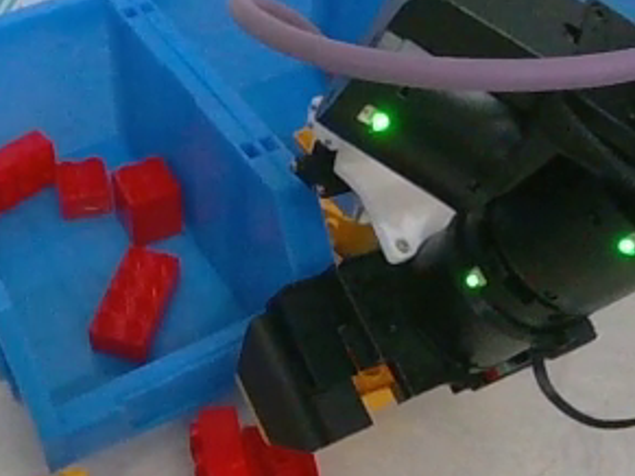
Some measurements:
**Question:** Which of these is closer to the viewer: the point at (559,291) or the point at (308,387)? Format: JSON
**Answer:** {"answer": "point at (559,291)"}

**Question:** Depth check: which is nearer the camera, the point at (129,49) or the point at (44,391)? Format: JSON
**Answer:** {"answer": "point at (44,391)"}

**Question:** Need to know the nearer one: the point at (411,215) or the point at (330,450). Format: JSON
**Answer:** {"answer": "point at (411,215)"}

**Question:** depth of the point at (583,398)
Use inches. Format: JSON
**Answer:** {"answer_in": 18.9}

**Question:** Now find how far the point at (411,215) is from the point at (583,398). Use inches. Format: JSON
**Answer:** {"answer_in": 7.8}

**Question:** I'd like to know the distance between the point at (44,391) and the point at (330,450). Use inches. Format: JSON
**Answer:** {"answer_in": 6.1}

